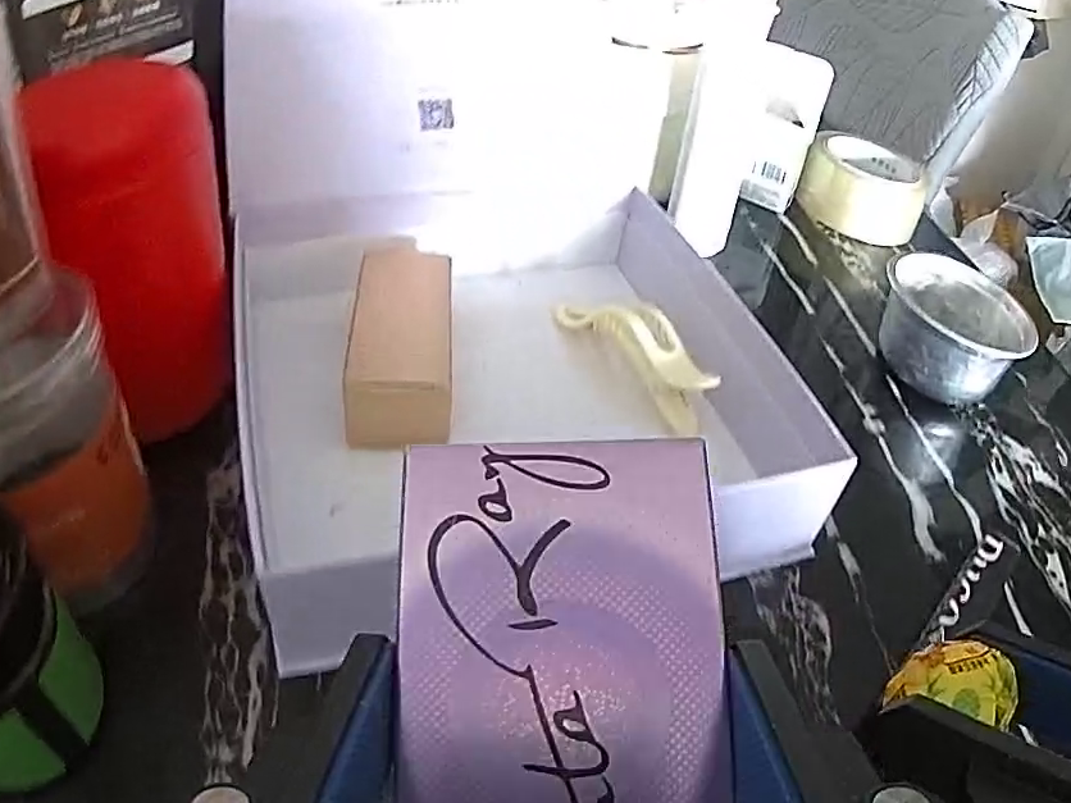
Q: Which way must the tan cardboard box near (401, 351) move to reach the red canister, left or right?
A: left
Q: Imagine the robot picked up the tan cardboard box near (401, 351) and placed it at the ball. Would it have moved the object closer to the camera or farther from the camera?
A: closer
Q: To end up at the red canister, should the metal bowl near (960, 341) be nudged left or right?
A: left
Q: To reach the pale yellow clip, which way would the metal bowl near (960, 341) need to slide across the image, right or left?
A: left
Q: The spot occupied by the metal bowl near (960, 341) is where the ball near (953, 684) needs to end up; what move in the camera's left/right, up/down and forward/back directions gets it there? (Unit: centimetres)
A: 14.0 to the right, 10.2 up, 24.3 forward
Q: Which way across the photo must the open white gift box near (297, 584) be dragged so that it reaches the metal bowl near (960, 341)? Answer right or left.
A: right
